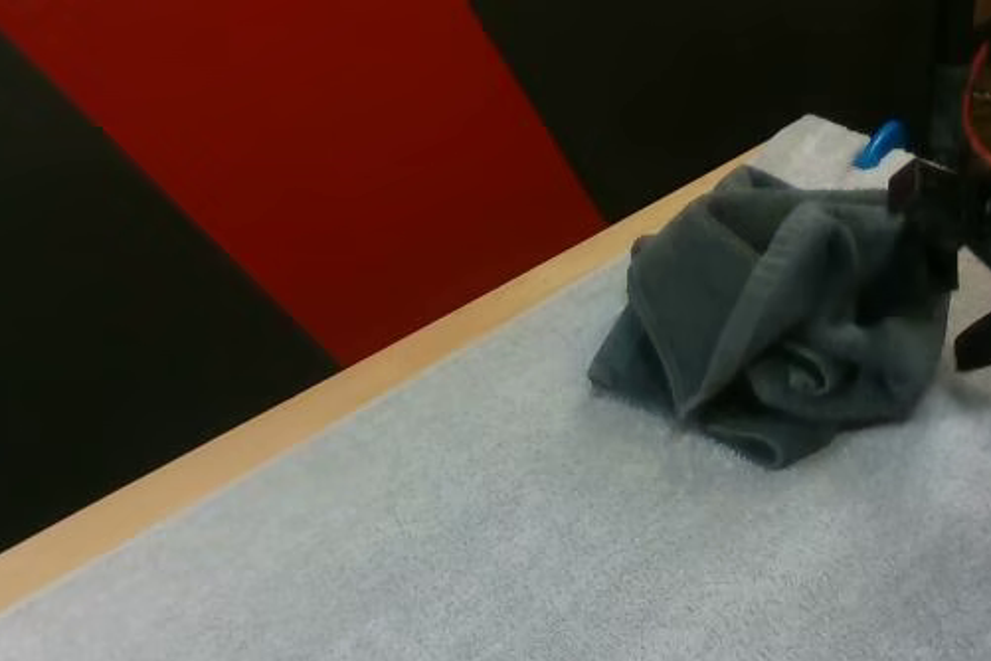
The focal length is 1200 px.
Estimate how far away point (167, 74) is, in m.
0.717
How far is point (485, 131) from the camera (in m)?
0.885
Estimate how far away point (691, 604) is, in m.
0.503
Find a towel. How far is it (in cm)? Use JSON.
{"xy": [778, 319], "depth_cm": 53.9}
